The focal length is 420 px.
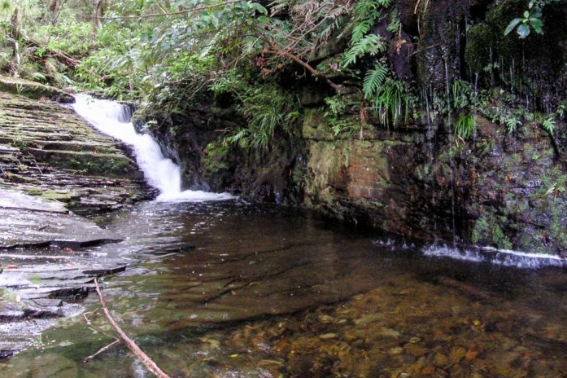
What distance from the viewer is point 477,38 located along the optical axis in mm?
5607

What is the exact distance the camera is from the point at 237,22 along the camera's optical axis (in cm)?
740

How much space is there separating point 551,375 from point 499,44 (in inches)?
161

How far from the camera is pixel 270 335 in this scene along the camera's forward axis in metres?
3.62

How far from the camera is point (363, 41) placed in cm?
626

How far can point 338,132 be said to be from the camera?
7.27 m

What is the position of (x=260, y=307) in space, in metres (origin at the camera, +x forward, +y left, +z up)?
(4.17, 0.23, -1.17)

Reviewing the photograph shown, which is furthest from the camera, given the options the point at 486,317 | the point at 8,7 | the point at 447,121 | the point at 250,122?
the point at 8,7

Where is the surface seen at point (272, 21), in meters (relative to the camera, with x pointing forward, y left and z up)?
(7.43, 0.20, 2.93)

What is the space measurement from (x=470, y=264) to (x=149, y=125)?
29.7 ft

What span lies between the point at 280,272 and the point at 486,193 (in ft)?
9.84

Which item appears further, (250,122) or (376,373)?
(250,122)

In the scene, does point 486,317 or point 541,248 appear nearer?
point 486,317

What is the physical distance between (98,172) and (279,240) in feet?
20.7

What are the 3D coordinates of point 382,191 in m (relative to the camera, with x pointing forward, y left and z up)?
(6.80, -1.59, -0.03)

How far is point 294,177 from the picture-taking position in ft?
30.4

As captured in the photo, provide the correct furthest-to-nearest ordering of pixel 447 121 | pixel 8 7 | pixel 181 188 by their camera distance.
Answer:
1. pixel 8 7
2. pixel 181 188
3. pixel 447 121

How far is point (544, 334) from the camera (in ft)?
11.6

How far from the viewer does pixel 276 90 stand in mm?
9245

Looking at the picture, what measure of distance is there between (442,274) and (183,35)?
17.4 ft

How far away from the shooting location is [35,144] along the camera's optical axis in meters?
10.1

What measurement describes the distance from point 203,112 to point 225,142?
135 cm

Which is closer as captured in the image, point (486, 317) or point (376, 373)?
point (376, 373)
